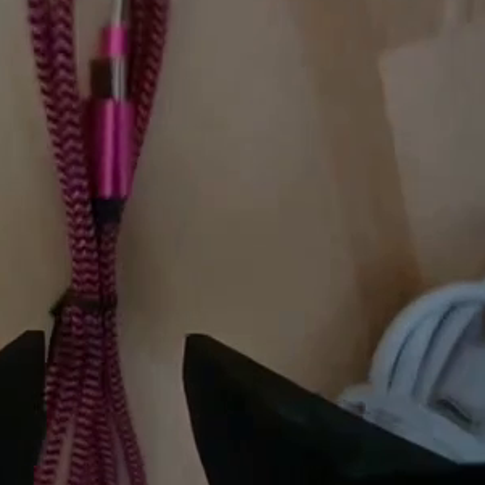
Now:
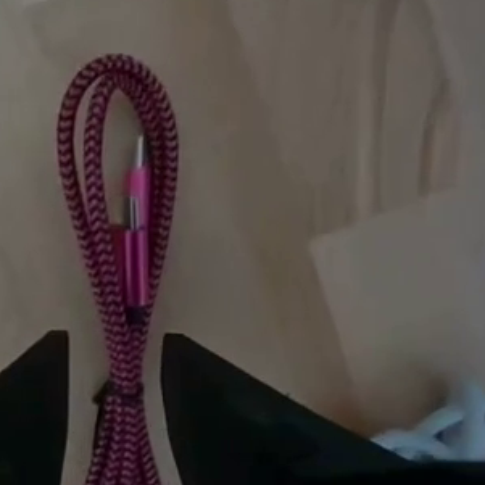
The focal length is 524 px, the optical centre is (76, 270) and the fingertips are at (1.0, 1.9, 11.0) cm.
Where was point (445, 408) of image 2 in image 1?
out of view
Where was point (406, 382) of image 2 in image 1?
[476, 236]
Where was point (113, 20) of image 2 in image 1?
out of view
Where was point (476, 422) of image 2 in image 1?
out of view
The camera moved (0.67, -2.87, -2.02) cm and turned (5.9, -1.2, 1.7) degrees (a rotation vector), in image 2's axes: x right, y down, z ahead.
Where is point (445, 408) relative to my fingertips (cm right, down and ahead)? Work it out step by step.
In image 1: out of view, so can't triangulate
Depth ≈ 12.6 cm
Right of the camera ≈ 9.0 cm
Down from the camera ≈ 3.4 cm
Offset = (right, down, depth) - fingertips = (9.0, 3.4, 12.6) - (1.0, 1.9, 11.0) = (8.0, 1.5, 1.6) cm
Between the fingers? no
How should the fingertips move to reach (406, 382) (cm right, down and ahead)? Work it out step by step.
In image 1: (476, 236)
Lens distortion: small
Corrected for the turn = (476, 236) rotated by (-5.9, 1.2, -1.7) degrees = (492, 278)
Shift in y = 278 - 382 = -104 px
Pixels from centre = 278 - 270 = 8 px
Depth = (focal length × move down - pixels from centre × move ahead) / shift = (524 × (-2.87) - 8 × (-2.02)) / (-104) = (-1503.88 - (-16.16)) / (-104) = -1487.72 / (-104) = 14.3 cm
Right of the camera ≈ 9.2 cm
Down from the camera ≈ 3.1 cm
Offset = (right, down, depth) - fingertips = (9.2, 3.1, 14.3) - (1.0, 1.9, 11.0) = (8.2, 1.2, 3.3) cm
Between the fingers? no
